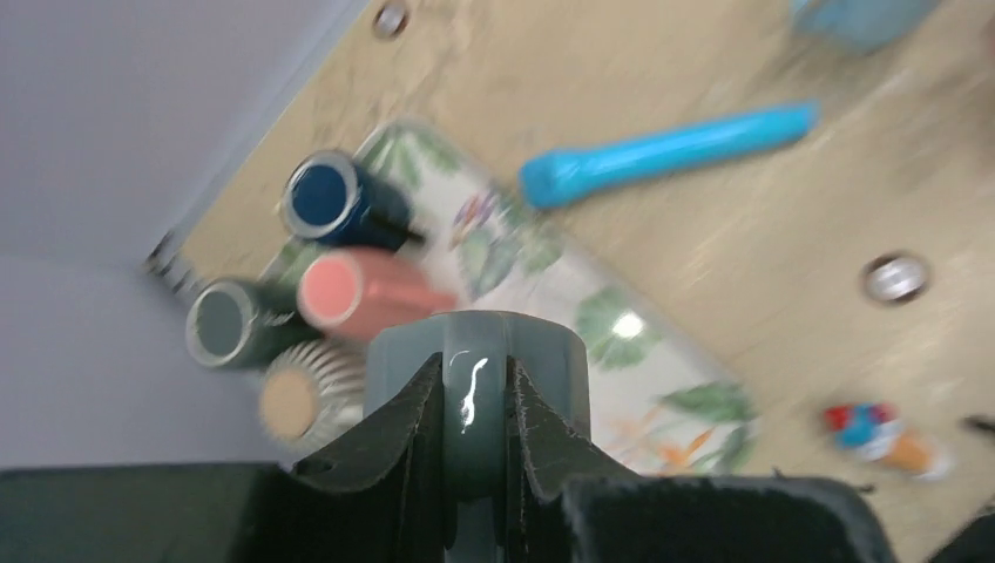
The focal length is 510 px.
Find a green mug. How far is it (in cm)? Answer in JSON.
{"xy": [246, 323], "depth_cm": 43.0}
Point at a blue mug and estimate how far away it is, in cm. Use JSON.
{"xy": [346, 210], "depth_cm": 41.5}
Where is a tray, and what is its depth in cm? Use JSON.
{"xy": [671, 411], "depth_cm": 41.1}
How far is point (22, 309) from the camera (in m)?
0.456
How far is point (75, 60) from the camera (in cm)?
42.4
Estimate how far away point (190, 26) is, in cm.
46.9
